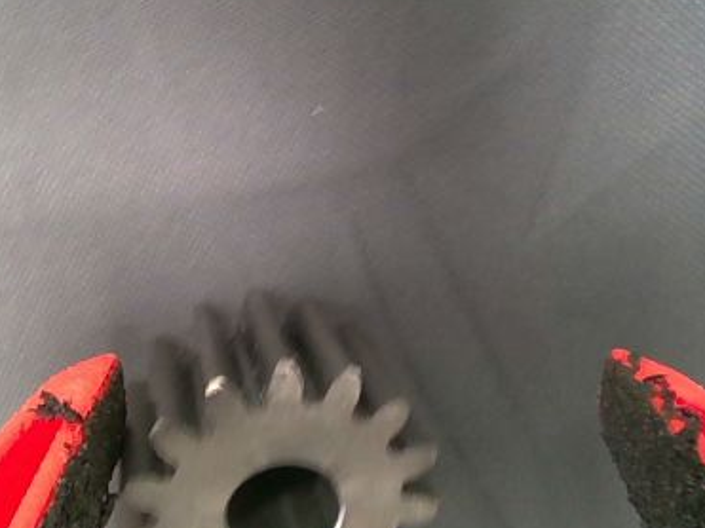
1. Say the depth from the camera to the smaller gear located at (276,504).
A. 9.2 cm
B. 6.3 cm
A
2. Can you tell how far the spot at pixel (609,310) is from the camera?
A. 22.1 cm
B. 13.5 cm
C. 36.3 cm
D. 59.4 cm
B
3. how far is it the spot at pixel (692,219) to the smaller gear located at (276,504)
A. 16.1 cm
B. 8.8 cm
B
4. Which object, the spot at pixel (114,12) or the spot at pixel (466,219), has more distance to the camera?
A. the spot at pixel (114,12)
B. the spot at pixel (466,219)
B
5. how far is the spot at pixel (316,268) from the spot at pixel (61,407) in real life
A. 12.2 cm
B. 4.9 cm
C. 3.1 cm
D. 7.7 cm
B
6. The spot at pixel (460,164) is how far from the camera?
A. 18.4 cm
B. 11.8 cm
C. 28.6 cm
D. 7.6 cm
B
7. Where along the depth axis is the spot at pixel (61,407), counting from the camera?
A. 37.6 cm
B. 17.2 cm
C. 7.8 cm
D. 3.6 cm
C
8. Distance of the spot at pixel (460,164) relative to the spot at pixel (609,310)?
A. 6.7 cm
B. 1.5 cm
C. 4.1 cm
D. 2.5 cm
C
